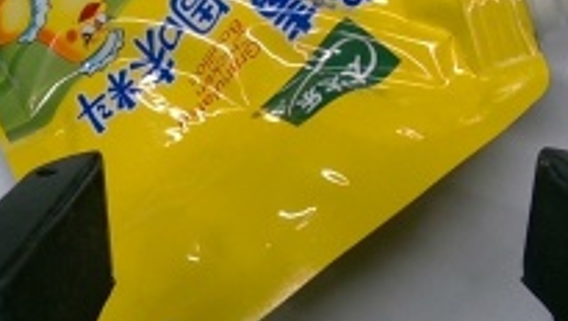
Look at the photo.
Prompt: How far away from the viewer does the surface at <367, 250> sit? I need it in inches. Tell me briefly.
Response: Roughly 6.1 inches.

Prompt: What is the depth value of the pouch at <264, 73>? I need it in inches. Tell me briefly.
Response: Approximately 6.2 inches.

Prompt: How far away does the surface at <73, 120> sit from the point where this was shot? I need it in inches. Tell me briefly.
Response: 6.9 inches, roughly.

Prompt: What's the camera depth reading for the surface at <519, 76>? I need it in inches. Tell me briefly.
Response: The camera is 5.8 inches from the surface at <519, 76>.

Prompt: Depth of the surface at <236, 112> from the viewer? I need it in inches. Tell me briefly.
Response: 6.1 inches.

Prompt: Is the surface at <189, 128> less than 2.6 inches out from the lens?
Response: no

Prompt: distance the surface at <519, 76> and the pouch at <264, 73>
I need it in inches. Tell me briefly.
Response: Somewhere around 2.5 inches.

